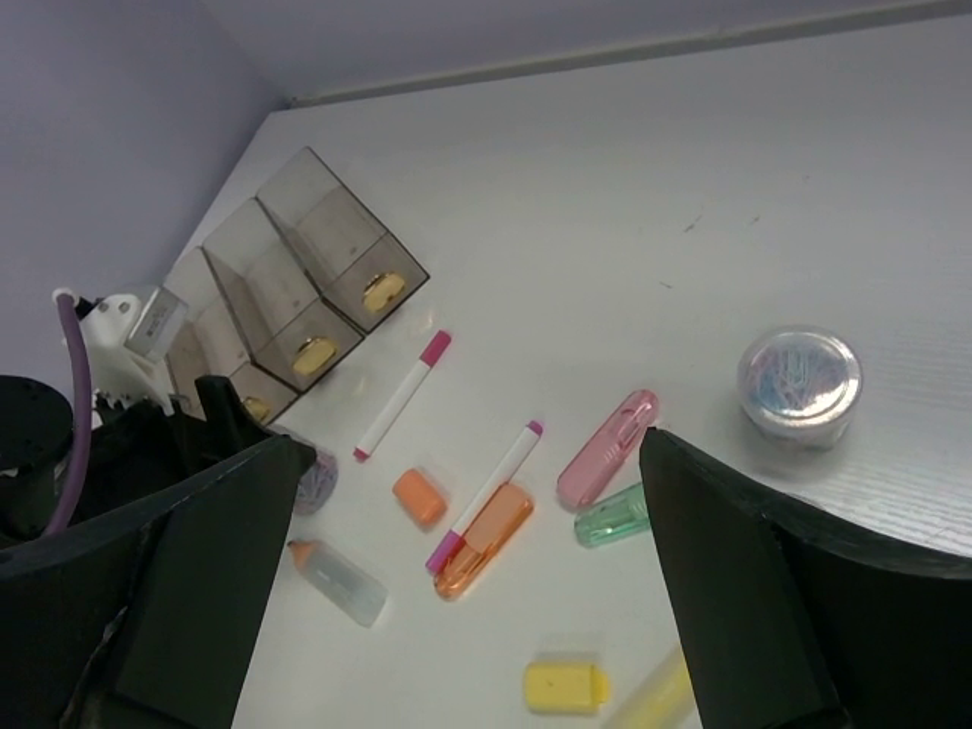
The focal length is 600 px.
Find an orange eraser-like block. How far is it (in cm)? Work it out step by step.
Position in the image: (413, 489)
Endpoints: (399, 478), (440, 519)
Size in pixels = sqrt((440 - 399)^2 + (519 - 478)^2) = 58 px
Real size: about 4.2 cm
Distance = focal length * real size / size in pixels = 600 * 4.2 / 58 = 43.4 cm
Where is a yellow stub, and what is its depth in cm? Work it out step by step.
Position in the image: (555, 687)
Endpoints: (524, 687), (609, 687)
Size in pixels = 609 - 524 = 85 px
Real size: about 4.6 cm
Distance = focal length * real size / size in pixels = 600 * 4.6 / 85 = 32.5 cm
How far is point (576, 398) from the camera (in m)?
0.414
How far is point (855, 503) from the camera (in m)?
0.310
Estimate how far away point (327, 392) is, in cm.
53.0
